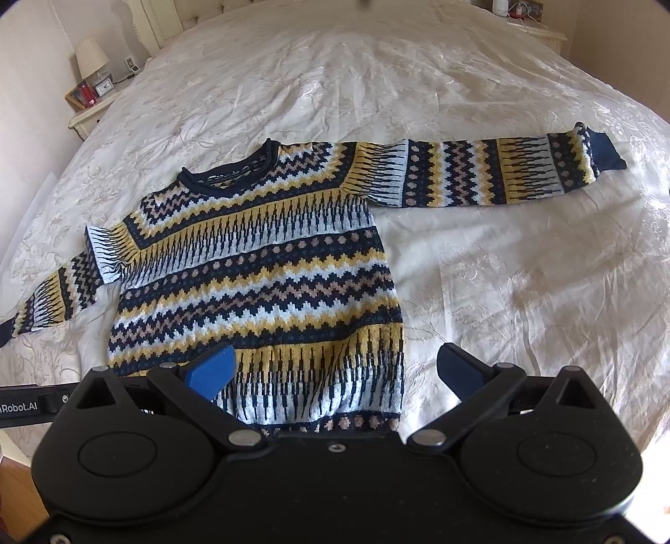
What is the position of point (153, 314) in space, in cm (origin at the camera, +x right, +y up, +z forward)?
(-24.7, -5.3, 36.0)

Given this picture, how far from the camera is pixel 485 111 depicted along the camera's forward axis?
0.438 m

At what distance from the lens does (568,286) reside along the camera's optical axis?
27.3cm

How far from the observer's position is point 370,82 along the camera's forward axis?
1.985 feet

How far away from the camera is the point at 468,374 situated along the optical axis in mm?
101

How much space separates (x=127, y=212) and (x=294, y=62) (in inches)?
23.79

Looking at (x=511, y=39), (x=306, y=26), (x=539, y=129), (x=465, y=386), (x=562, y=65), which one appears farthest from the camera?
(x=306, y=26)

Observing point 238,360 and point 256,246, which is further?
point 256,246

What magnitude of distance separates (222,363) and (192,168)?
515 mm

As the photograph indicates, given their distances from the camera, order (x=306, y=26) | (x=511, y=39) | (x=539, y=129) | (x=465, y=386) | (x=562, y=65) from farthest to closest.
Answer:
(x=306, y=26), (x=511, y=39), (x=562, y=65), (x=539, y=129), (x=465, y=386)

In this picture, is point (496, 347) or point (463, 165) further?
point (463, 165)

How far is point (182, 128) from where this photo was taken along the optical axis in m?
0.584

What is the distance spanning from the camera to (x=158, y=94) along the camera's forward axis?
76.6 centimetres

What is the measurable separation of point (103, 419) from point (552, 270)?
385 millimetres

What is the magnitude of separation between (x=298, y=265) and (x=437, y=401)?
22.0 centimetres

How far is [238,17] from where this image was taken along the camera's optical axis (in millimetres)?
1019

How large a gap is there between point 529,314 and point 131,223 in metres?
0.614

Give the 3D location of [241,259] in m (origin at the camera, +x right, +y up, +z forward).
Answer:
(-0.125, 0.019, 0.387)

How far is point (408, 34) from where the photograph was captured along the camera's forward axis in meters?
0.779

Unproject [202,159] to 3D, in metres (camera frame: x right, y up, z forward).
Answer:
(-0.258, 0.219, 0.523)

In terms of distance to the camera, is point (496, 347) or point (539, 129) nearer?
point (496, 347)

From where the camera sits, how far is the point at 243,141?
1.730 ft

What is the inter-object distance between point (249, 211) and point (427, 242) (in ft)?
0.827
